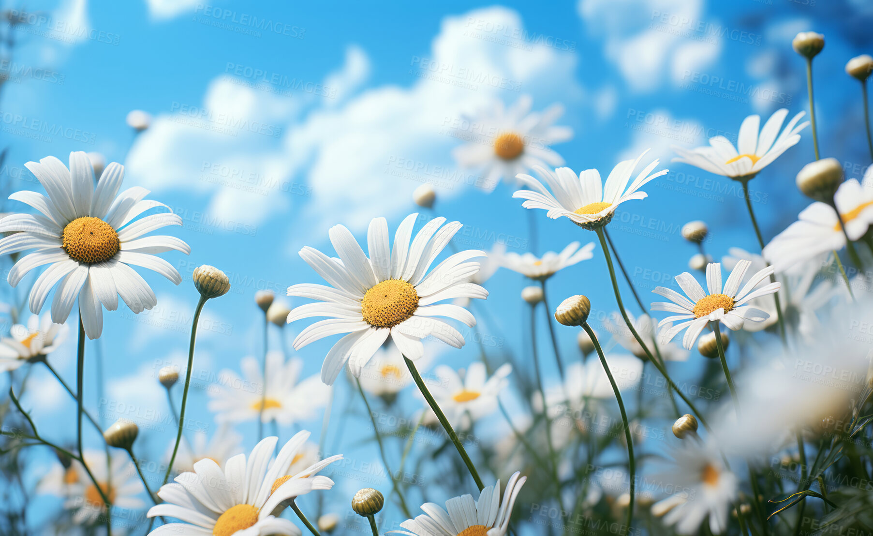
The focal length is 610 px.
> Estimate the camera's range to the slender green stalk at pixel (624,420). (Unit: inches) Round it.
6 in
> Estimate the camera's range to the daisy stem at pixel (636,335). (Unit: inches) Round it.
6 in
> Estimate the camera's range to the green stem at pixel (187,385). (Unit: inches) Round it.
6 in
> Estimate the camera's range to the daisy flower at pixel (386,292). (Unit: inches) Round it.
6 in
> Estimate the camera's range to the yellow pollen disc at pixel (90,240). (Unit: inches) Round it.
7 in
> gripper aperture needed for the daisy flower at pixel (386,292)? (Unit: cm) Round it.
5 cm
